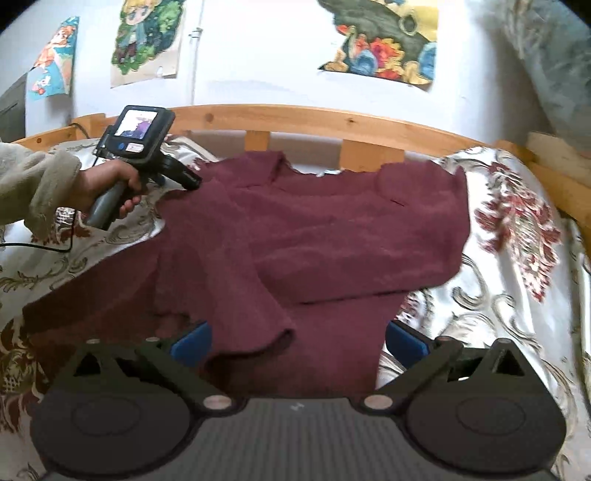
The surface at <286, 103> or the surface at <146, 216>, which one's closer?
Answer: The surface at <146, 216>
how much behind the surface at <157, 325> is the surface at <131, 168>
Report lengths in cm.
Answer: 8.8 centimetres
Which of the surface at <108, 291> and the surface at <223, 376> is at the greater distance from the camera?
Answer: The surface at <108, 291>
Roughly how far is the surface at <146, 216> from the surface at <157, 325> in the actual scene in cm?
Answer: 24.6 centimetres
